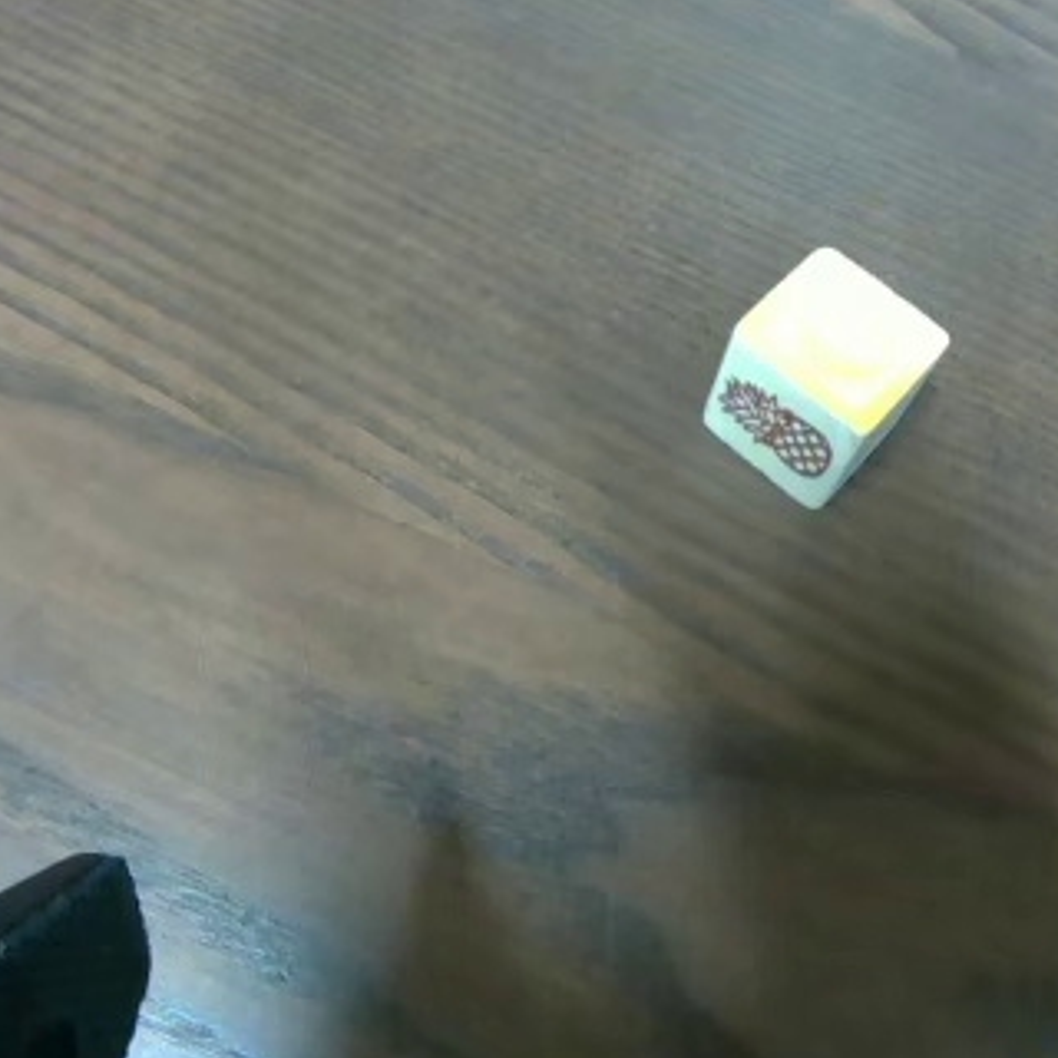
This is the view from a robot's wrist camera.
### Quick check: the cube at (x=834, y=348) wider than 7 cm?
Nope

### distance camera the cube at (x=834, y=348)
Roughly 0.184 m

